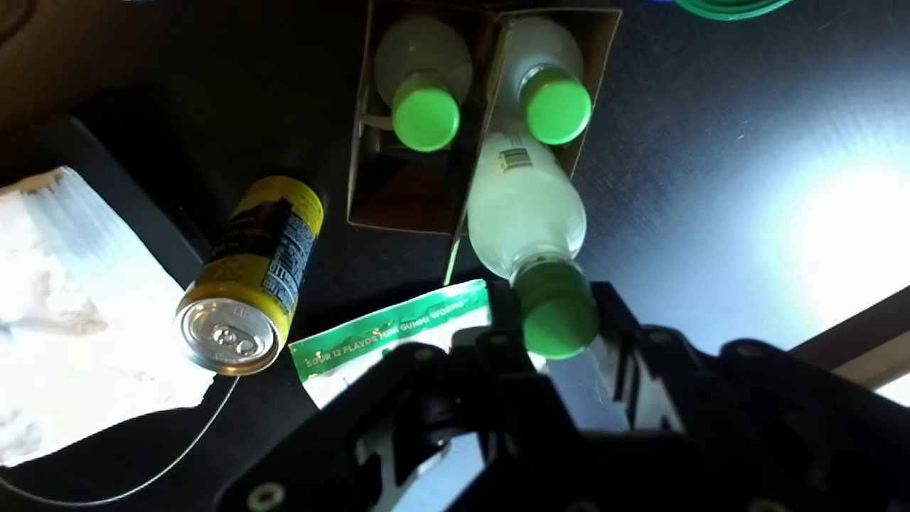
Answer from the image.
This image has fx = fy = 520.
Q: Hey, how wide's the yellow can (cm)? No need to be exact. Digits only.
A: 5
